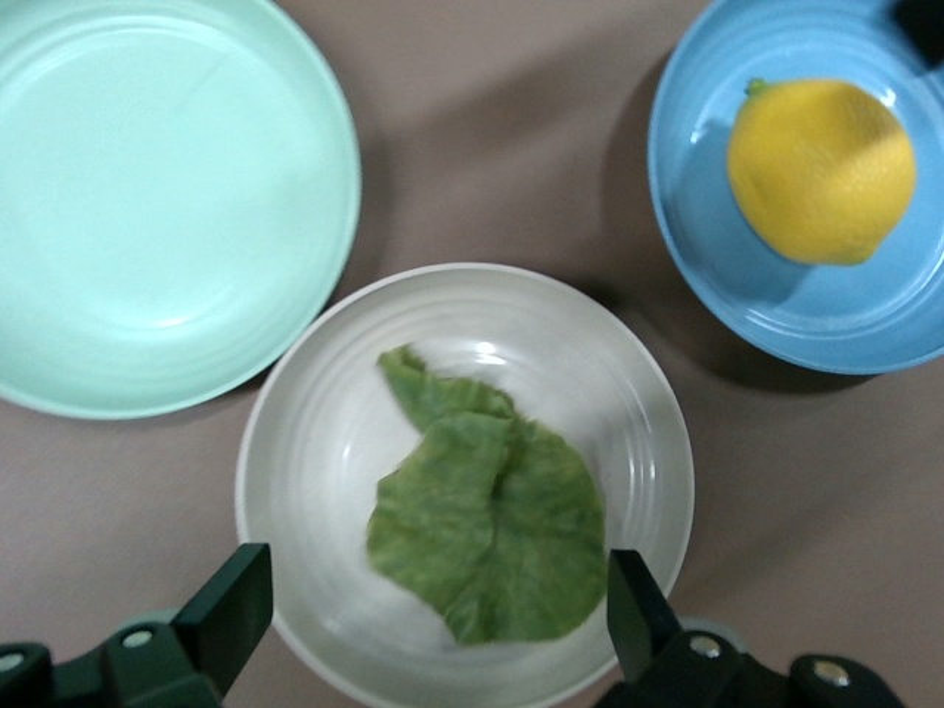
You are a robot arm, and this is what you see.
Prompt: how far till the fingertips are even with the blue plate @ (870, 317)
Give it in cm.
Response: 11.5 cm along the approach axis.

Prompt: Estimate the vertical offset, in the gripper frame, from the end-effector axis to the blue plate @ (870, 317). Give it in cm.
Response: You'd move 7.3 cm up.

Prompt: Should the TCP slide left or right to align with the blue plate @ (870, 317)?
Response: Right, I think.

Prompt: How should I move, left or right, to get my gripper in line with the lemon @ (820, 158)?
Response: Confirmed: right.

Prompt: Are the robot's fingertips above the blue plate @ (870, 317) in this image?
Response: No.

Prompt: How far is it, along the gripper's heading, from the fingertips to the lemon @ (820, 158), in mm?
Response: Approximately 68 mm.

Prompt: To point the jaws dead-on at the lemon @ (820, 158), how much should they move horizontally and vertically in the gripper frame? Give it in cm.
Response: Go 14.4 cm right and 13.5 cm up.

